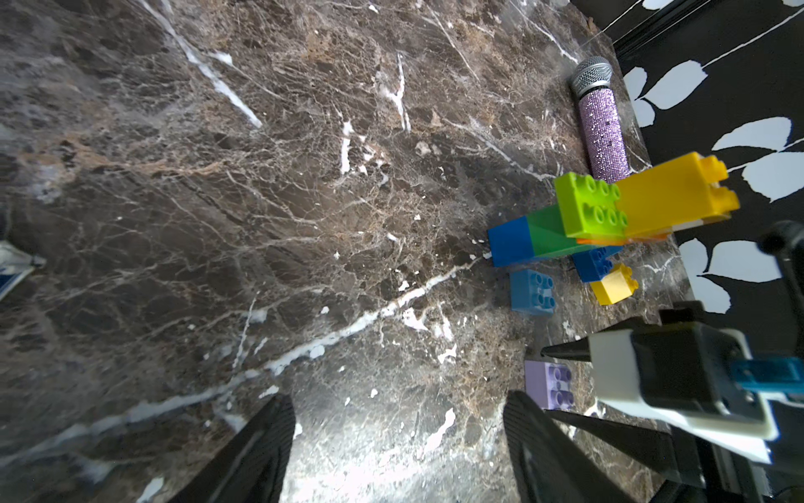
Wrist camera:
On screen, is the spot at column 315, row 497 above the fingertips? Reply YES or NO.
NO.
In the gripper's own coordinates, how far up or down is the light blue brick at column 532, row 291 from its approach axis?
The up/down offset of the light blue brick at column 532, row 291 from the tool axis, in the gripper's frame, is 5.2 cm down.
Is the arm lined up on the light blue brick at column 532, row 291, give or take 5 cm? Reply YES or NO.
NO
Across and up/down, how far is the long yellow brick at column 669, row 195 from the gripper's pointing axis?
Aligning the claw with the long yellow brick at column 669, row 195 in the gripper's own frame takes 14.7 cm right and 4.2 cm up.
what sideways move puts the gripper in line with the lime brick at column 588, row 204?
The lateral offset of the lime brick at column 588, row 204 from the gripper fingertips is 10.3 cm right.
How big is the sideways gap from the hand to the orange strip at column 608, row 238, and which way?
Centering the tool tip on the orange strip at column 608, row 238 calls for a sideways translation of 12.6 cm right.
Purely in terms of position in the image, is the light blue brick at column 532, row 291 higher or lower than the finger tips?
The light blue brick at column 532, row 291 is higher in the image.
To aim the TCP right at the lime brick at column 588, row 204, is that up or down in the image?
The gripper, to aim squarely at the lime brick at column 588, row 204, must move in the image up.
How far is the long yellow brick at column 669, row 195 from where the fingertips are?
The separation between the fingertips and the long yellow brick at column 669, row 195 measures 17.4 cm.
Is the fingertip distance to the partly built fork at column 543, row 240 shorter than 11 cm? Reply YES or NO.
NO
